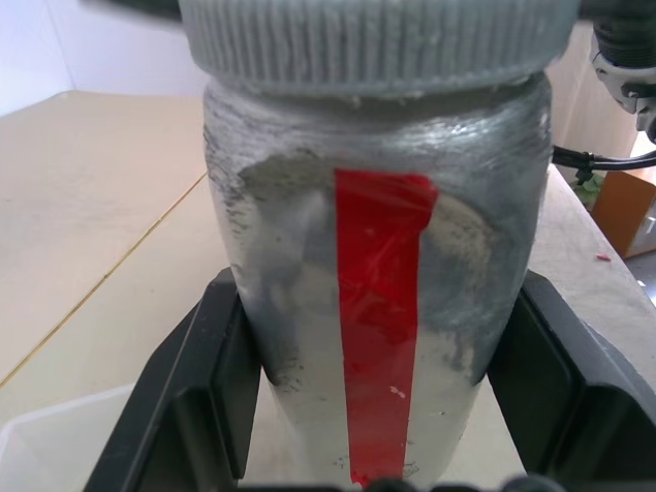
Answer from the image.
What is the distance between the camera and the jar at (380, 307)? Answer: 6.0 centimeters
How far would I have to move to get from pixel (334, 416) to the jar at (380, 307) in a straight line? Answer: 3.1 centimeters
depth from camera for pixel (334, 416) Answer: 7.8 centimeters
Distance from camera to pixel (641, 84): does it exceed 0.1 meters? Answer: yes
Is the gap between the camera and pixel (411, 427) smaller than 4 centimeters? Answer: no
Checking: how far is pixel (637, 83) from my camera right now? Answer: 24.3 centimeters
